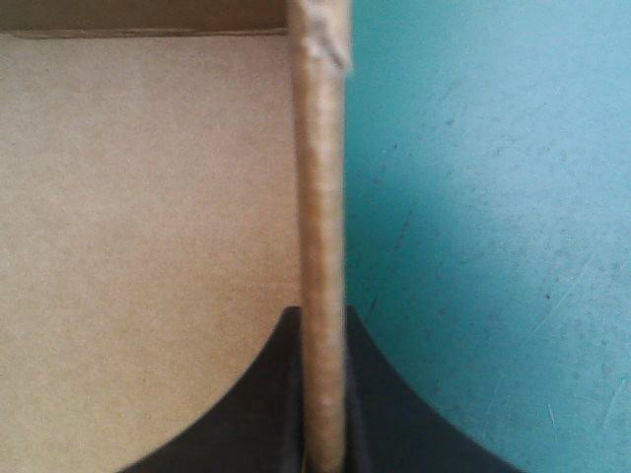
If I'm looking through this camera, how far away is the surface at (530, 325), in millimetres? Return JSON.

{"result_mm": 249}

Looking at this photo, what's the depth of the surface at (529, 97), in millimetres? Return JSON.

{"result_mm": 261}

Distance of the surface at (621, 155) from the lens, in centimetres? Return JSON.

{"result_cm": 24.4}

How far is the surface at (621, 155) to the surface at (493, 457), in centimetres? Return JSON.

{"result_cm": 23.0}

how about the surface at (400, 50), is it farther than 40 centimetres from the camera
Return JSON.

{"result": false}

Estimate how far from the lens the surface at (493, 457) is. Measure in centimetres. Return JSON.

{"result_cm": 6.3}

